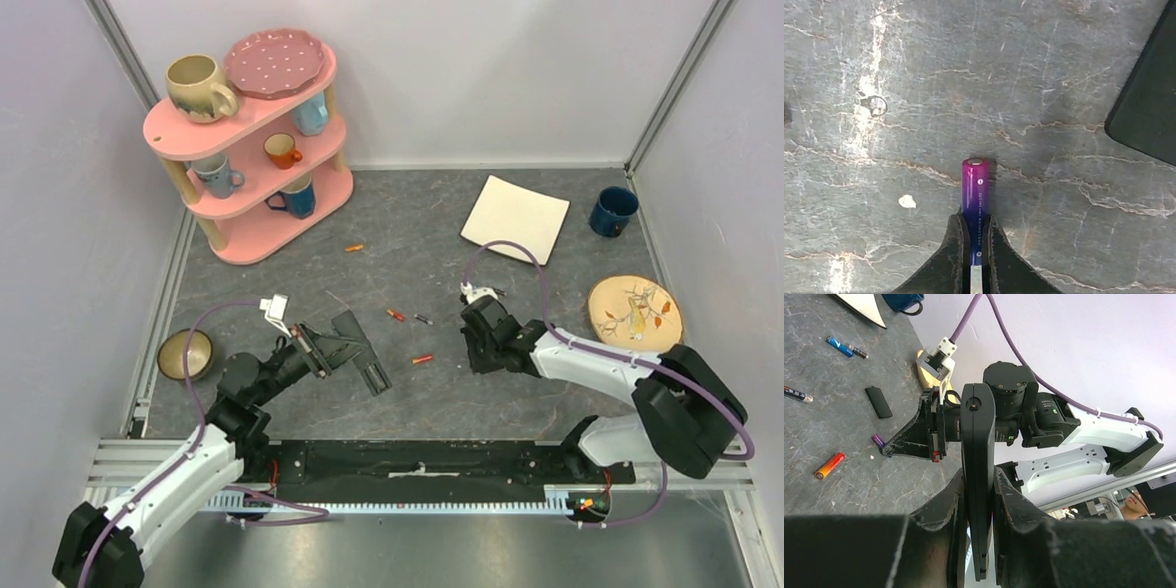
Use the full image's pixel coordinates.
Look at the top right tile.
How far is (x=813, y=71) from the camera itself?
0.459 ft

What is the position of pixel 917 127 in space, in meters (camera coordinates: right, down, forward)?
(-0.024, -0.007, 0.143)

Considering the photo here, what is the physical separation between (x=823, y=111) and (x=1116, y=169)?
11.6cm

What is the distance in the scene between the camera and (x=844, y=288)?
16.9 centimetres

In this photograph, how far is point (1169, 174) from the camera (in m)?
0.14

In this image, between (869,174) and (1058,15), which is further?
(869,174)

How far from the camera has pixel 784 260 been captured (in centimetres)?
16.7

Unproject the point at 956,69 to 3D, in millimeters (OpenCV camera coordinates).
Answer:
(-8, -28, 135)

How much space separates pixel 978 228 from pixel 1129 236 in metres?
0.06

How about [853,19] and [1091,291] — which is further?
[1091,291]

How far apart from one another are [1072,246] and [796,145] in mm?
121

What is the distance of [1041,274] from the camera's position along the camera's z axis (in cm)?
8.6

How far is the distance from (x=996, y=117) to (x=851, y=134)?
0.06m

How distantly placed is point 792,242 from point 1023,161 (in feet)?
0.36

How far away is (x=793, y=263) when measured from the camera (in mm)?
167

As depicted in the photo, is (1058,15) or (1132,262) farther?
(1132,262)

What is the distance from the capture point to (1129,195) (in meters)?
0.14

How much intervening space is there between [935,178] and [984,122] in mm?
31

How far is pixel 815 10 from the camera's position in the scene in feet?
0.44

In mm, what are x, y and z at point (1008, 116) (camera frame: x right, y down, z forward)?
(11, -11, 138)

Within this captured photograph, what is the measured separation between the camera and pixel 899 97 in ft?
0.46
